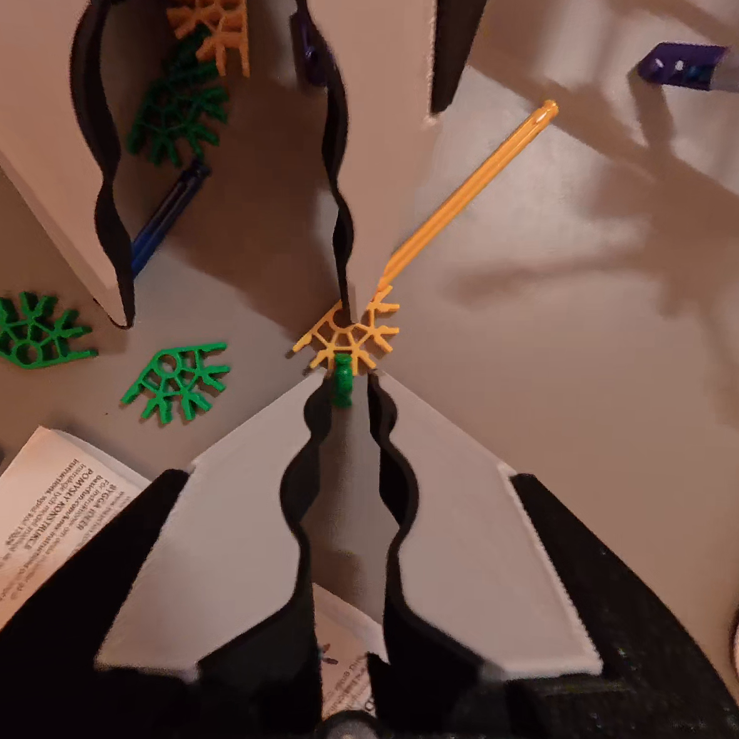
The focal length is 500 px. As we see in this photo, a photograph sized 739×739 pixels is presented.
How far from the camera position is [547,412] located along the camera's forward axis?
0.179m

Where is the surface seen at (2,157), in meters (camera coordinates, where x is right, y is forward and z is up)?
(-0.076, 0.108, 0.042)

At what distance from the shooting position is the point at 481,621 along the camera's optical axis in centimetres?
6.5

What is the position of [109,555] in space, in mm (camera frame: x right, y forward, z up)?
(-40, 73, -29)

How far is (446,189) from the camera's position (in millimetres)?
178

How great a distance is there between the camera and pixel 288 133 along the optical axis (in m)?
0.173

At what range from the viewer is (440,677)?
0.067 m

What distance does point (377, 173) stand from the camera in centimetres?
12.1

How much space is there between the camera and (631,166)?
7.26 inches

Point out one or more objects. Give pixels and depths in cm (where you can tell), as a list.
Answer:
- short green rod (343, 379)
- long yellow rod (468, 193): 17.5 cm

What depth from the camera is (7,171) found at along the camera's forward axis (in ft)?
0.363
